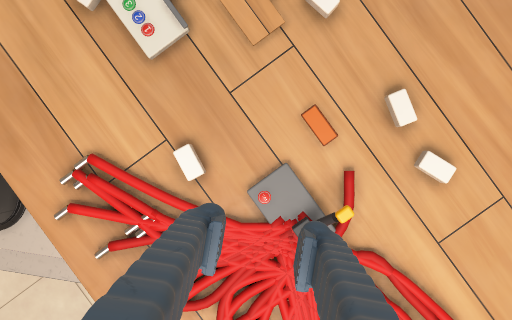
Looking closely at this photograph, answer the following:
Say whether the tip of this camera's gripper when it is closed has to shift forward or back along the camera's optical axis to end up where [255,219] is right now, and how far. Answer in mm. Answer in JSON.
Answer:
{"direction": "forward", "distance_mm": 300}

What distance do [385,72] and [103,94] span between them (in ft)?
1.409

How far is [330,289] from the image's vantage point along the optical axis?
19.1 cm

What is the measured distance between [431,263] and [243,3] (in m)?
0.483

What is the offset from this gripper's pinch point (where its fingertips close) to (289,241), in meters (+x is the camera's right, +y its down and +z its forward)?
(0.047, 0.057, 0.284)

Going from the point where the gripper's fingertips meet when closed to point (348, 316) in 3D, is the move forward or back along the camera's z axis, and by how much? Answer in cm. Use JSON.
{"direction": "back", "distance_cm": 14.7}

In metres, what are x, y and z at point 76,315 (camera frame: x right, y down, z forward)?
(-0.625, 0.542, 1.361)

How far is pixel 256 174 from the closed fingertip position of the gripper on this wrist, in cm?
30.2

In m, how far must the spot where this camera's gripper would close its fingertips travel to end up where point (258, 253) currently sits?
0.296

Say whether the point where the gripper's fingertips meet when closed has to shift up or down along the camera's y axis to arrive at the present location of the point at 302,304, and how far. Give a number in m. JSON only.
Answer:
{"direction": "down", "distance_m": 0.151}

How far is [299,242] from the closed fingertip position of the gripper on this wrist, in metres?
0.030

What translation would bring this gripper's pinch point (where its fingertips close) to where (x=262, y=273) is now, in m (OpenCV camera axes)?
(0.007, 0.105, 0.287)

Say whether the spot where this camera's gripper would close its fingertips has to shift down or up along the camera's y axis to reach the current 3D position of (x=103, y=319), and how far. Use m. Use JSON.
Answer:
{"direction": "up", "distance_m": 0.019}

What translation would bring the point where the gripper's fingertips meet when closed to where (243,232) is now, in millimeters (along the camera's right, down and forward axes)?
(-21, 44, 286)

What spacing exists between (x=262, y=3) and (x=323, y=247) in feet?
1.446

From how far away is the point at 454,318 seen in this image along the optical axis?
0.593 metres

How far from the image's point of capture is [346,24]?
1.926 ft

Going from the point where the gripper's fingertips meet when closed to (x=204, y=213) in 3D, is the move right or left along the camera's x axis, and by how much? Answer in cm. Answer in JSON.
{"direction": "left", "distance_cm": 4.0}

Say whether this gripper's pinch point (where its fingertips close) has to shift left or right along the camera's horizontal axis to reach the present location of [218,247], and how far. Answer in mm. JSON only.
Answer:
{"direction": "left", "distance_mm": 28}

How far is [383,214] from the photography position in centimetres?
59.2
